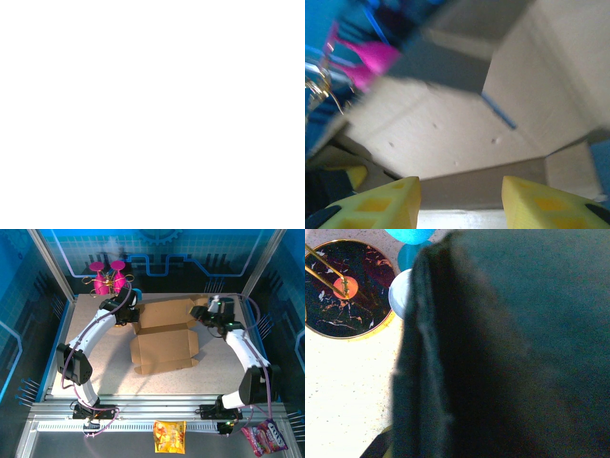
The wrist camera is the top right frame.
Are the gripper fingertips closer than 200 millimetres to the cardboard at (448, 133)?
yes
